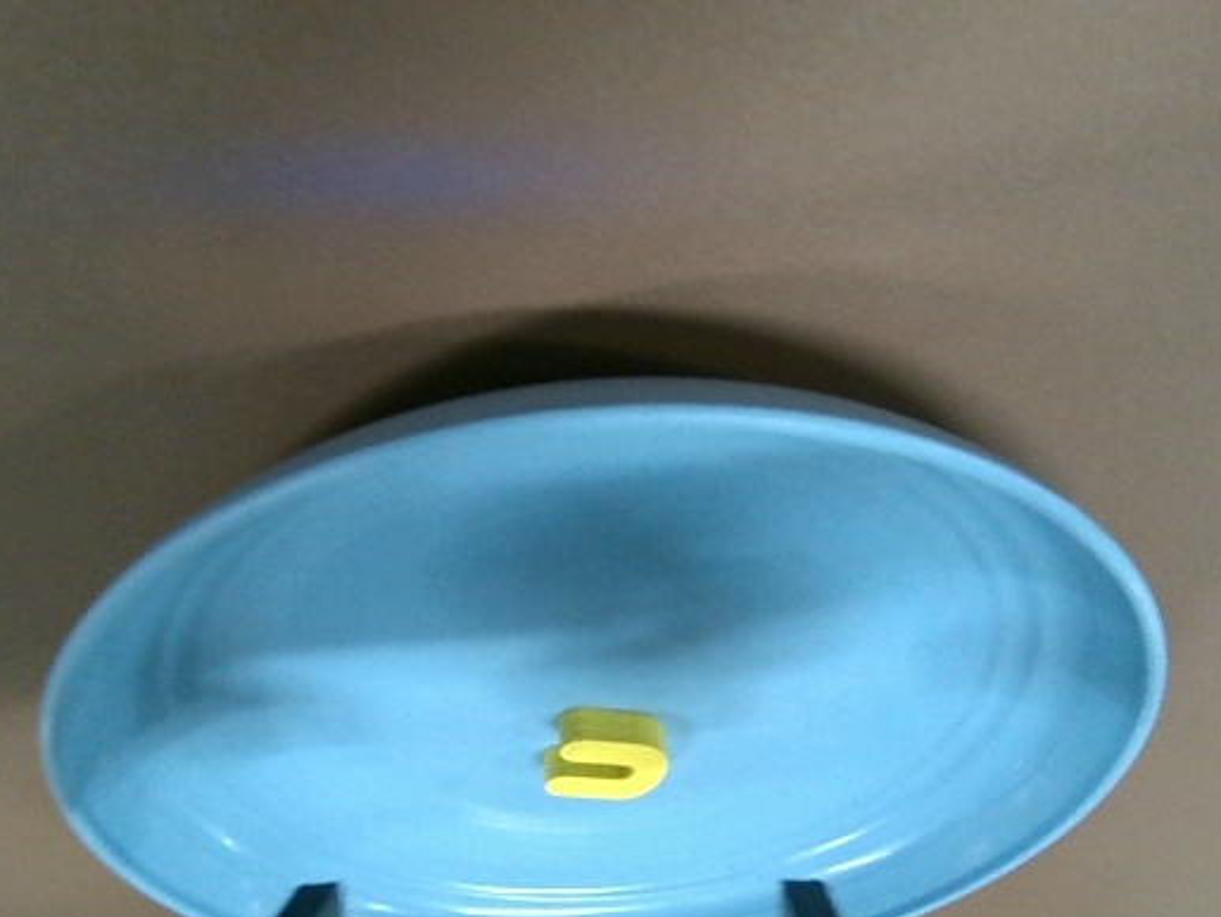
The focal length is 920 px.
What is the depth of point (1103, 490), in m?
0.155
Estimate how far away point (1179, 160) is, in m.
0.112
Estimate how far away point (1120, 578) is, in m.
0.132
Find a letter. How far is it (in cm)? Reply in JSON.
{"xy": [609, 756], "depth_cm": 18.6}
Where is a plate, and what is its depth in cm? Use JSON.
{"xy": [811, 595], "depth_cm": 16.4}
